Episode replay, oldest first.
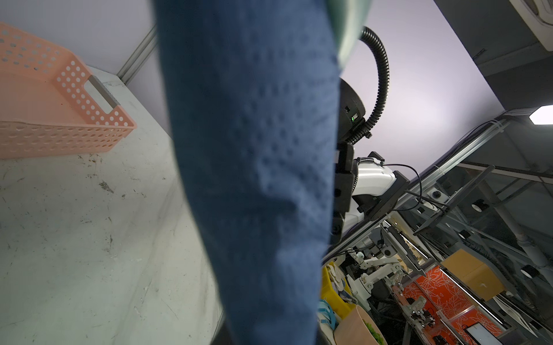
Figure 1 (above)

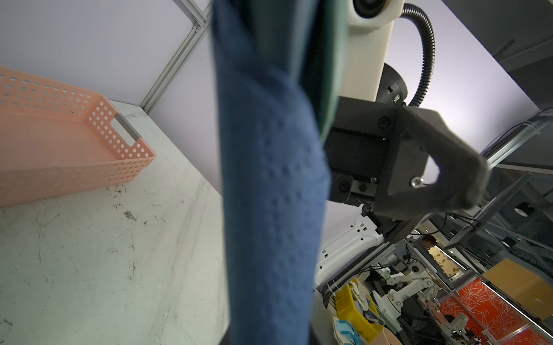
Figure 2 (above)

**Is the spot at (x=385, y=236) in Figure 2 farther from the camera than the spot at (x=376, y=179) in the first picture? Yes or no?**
Yes

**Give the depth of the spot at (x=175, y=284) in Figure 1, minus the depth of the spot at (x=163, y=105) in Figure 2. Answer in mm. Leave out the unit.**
-448

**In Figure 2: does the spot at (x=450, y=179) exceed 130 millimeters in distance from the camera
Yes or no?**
No

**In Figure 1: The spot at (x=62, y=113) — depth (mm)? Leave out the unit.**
398

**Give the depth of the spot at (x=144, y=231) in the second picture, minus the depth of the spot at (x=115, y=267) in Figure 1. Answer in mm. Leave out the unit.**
104

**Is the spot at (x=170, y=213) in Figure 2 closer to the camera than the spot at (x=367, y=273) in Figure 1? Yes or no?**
Yes

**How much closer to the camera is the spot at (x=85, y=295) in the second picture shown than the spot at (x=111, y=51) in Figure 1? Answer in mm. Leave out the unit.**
368

